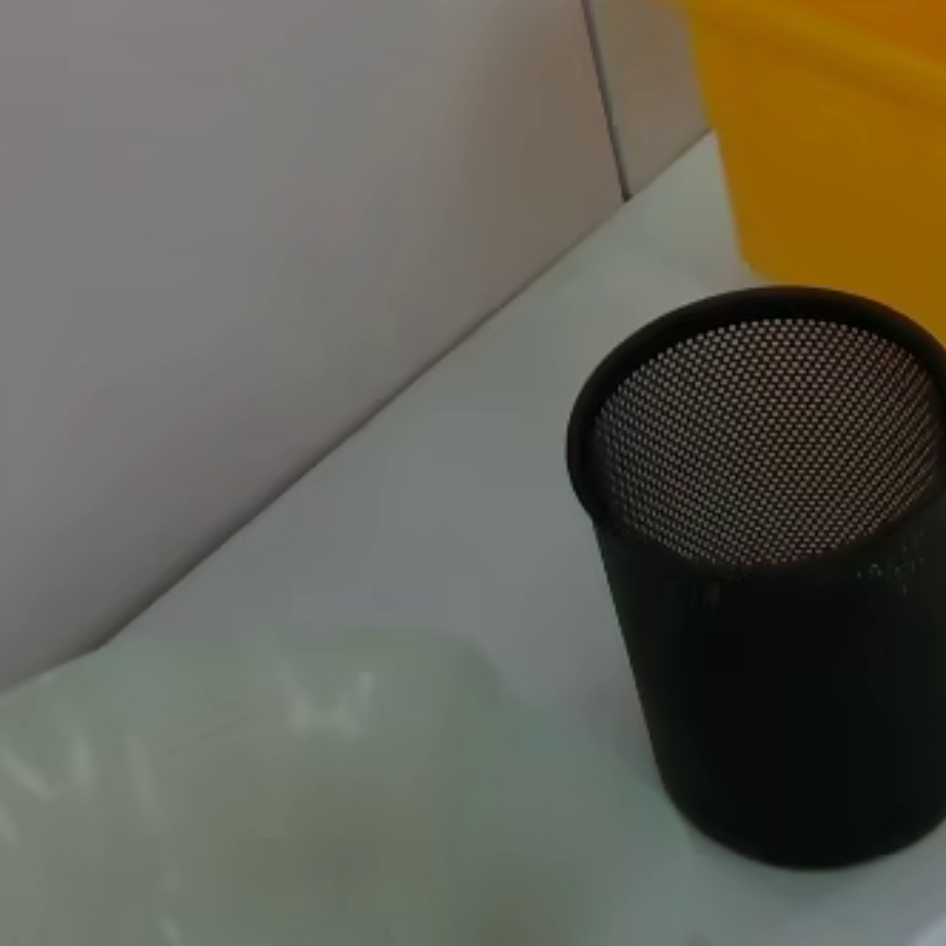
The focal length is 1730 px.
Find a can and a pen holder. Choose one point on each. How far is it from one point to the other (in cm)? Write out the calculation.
Can: at (819, 690), depth ≈ 34.9 cm
Pen holder: at (785, 577), depth ≈ 32.6 cm
Offset in the image plane ≈ 2.8 cm
Depth offset = 34.9 - 32.6 = 2.3 cm
Straight-line distance = sqrt(offset in the image plane^2 + depth offset^2) = sqrt(2.8^2 + 2.3^2) = 3.6 cm
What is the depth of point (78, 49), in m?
0.409
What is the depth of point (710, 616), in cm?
33.7
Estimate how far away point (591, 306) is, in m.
0.552
